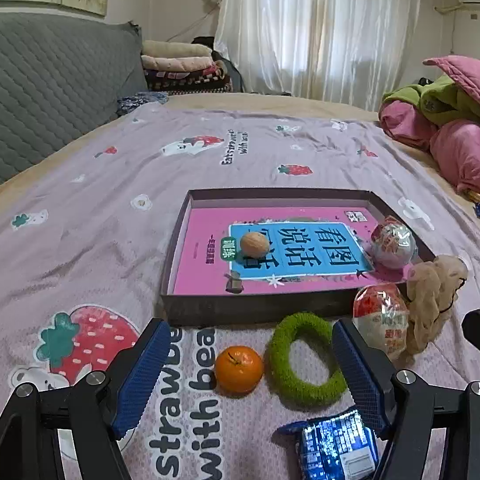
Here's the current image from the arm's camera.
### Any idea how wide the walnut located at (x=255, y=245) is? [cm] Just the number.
3.3

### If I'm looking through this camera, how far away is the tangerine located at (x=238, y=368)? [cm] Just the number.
18.8

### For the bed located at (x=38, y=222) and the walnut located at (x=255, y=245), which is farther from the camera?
bed

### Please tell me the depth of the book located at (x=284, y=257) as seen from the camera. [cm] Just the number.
31.7

